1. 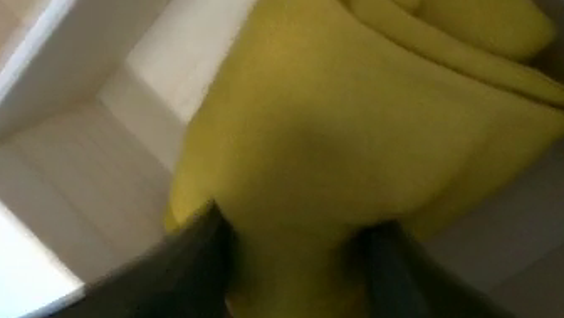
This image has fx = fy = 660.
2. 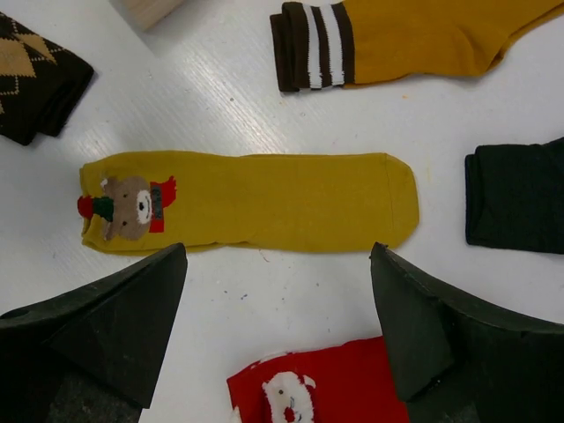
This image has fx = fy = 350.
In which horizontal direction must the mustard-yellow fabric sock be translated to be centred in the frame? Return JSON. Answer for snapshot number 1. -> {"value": "left"}
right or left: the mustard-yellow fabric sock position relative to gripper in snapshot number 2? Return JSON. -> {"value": "left"}
